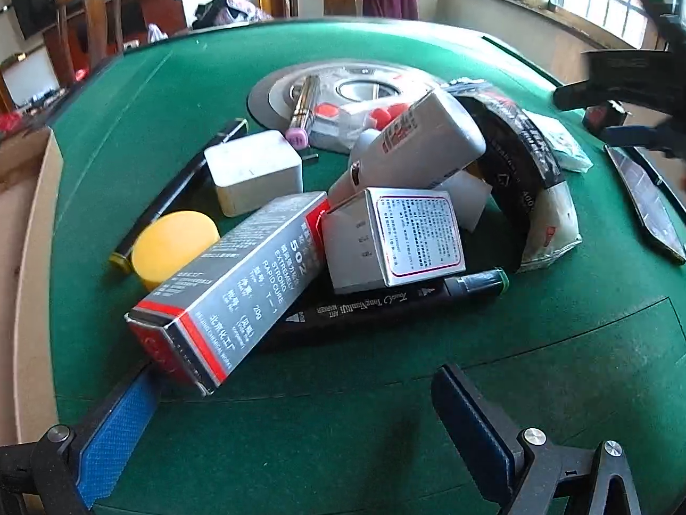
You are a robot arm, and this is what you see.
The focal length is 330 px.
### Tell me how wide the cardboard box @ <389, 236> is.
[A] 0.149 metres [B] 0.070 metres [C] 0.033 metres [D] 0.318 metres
[C]

